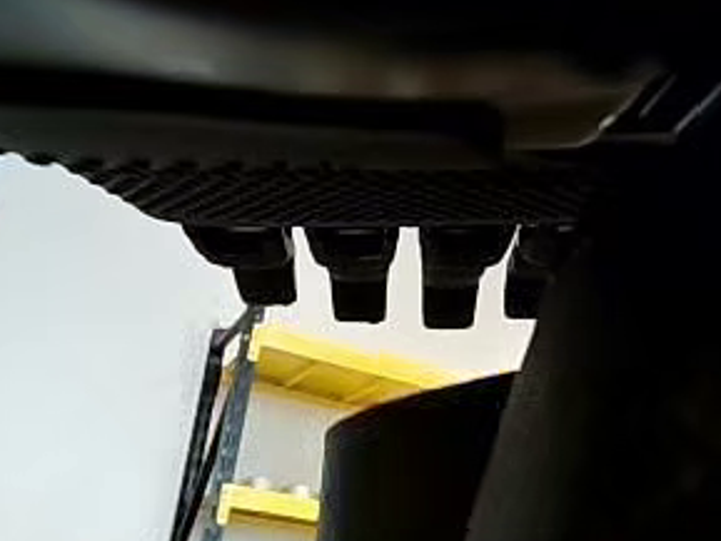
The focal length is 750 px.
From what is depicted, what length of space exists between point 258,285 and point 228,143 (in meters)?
0.08

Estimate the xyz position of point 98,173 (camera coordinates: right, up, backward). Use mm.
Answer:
(-25, 9, -77)

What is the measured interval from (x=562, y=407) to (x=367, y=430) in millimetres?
61

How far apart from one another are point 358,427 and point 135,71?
0.259 ft

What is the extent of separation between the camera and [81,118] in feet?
0.20

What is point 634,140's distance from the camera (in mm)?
61

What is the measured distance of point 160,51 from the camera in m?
0.06

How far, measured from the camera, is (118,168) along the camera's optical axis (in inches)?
2.88

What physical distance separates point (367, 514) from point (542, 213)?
6.0 centimetres

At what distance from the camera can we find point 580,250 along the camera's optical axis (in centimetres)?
6.7

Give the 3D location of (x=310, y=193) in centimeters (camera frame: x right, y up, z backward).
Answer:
(-0.5, 0.7, -7.8)

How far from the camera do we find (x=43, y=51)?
0.06m

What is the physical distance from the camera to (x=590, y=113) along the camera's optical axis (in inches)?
2.32

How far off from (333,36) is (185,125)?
0.01m

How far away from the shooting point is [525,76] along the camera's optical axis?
0.186 feet

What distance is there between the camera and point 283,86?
2.29 inches

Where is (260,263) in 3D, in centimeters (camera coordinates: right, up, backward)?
(-1.7, 0.1, -13.2)
